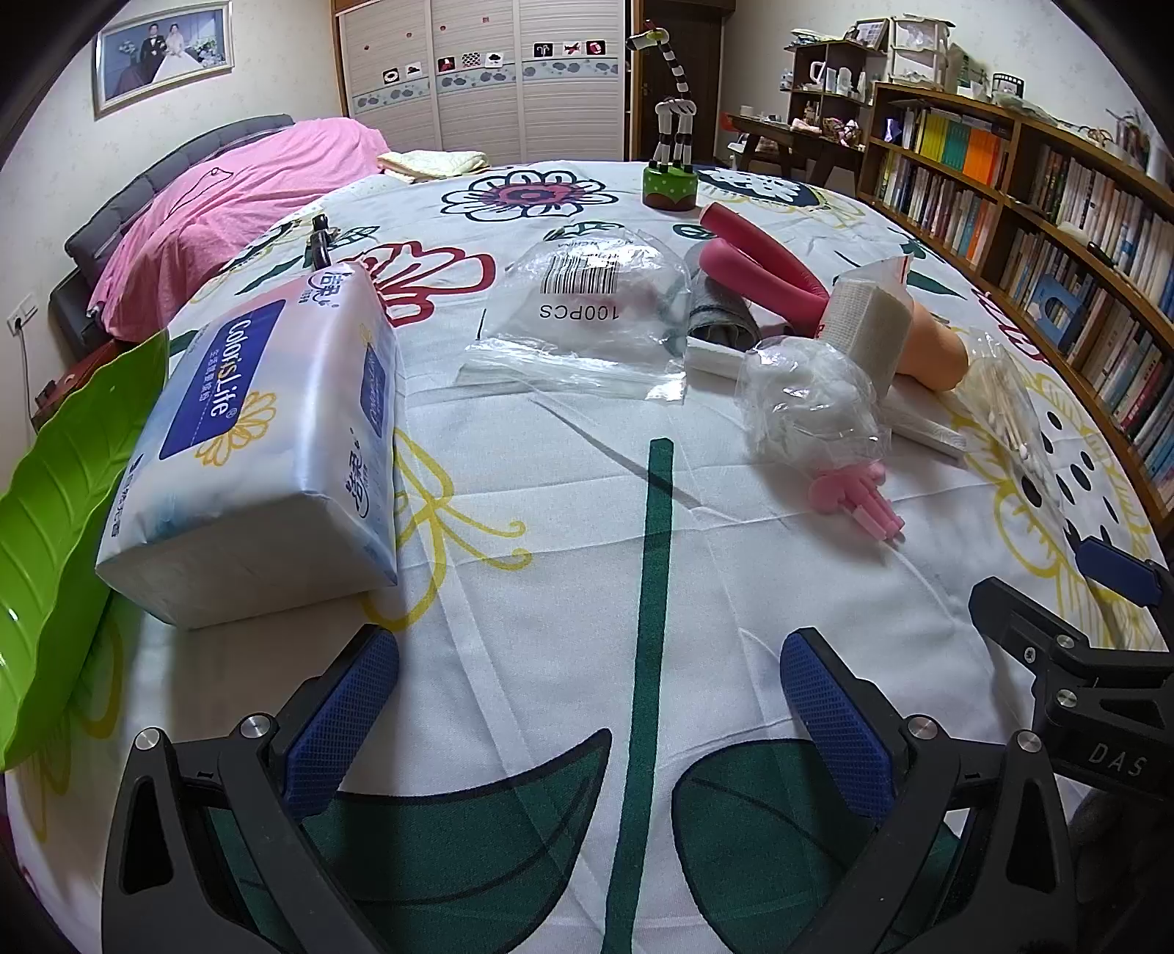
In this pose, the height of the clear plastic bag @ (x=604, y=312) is 2.9cm.
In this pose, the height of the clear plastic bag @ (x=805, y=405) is 3.4cm.
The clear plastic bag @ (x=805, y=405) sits 12.4cm from the camera.
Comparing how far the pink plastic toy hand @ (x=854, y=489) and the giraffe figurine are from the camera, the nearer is the pink plastic toy hand.
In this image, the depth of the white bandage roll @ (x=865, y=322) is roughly 13.8cm.
